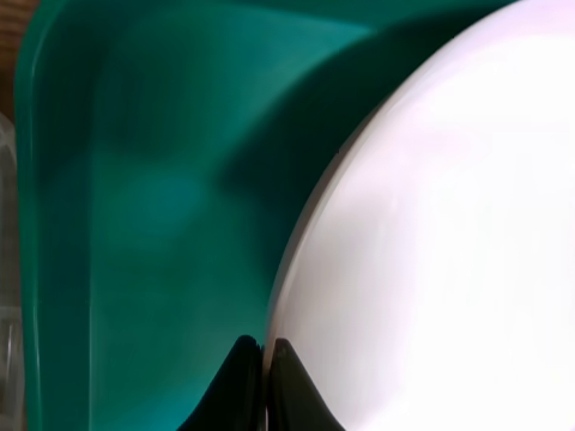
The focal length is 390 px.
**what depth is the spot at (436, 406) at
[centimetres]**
12.8 centimetres.

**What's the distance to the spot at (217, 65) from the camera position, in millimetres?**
117 millimetres.

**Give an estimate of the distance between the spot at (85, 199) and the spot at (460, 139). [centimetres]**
11.3 centimetres.

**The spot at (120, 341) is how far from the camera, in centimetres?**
13.4 centimetres.

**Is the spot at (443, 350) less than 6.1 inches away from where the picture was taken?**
Yes.

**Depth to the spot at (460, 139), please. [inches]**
4.3 inches.

